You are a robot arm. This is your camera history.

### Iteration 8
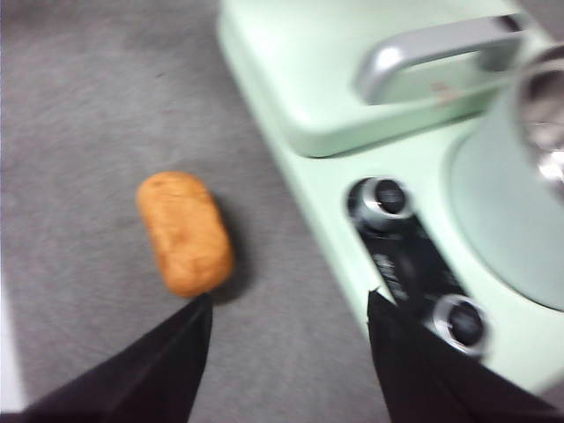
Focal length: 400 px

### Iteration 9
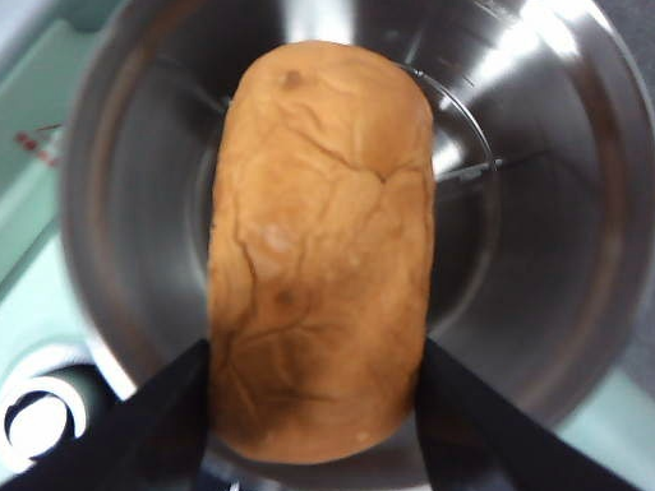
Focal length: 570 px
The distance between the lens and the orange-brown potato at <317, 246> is 103 mm.
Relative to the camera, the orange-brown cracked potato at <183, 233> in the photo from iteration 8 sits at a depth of 258 mm.
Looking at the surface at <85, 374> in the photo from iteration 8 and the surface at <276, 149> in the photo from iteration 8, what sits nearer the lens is the surface at <85, 374> in the photo from iteration 8.
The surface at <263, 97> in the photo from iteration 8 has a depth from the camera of 296 mm.
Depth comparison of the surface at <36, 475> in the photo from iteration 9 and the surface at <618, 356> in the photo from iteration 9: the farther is the surface at <618, 356> in the photo from iteration 9.
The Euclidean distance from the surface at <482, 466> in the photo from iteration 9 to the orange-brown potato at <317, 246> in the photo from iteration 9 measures 44 mm.
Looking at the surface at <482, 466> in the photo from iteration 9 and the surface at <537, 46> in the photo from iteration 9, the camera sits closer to the surface at <482, 466> in the photo from iteration 9.
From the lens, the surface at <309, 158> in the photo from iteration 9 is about 107 mm away.
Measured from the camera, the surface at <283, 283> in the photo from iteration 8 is 298 mm away.
